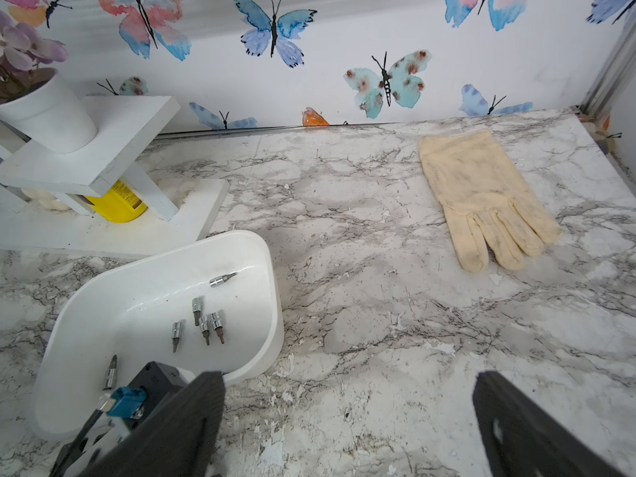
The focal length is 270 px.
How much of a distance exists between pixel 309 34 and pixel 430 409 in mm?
534

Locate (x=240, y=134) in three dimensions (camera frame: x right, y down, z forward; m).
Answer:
(-0.160, -0.207, 0.585)

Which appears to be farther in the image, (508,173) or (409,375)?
(508,173)

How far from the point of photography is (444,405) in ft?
0.85

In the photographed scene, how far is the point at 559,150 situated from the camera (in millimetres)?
394

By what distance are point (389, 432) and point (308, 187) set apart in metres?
0.34

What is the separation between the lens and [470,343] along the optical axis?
28.1 cm

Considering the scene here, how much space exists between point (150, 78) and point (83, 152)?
326 millimetres

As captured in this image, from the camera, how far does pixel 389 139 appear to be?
48.6 centimetres

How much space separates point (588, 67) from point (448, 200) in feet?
1.12

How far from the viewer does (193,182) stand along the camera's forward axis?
1.613 ft

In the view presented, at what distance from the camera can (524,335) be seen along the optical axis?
0.27 meters

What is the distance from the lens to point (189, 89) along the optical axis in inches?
22.15

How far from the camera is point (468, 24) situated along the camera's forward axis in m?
0.40

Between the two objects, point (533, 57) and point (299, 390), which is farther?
point (533, 57)

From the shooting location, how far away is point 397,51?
1.459 feet

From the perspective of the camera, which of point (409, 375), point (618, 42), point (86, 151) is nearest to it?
point (409, 375)

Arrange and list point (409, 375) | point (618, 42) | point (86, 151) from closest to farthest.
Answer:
point (409, 375)
point (86, 151)
point (618, 42)

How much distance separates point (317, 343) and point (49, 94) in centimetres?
35.5

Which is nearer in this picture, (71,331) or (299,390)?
(299,390)

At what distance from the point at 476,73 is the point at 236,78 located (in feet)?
1.45

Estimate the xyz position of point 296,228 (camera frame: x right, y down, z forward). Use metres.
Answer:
(-0.030, -0.015, 0.416)

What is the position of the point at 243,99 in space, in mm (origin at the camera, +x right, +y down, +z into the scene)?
(-148, -265, 559)
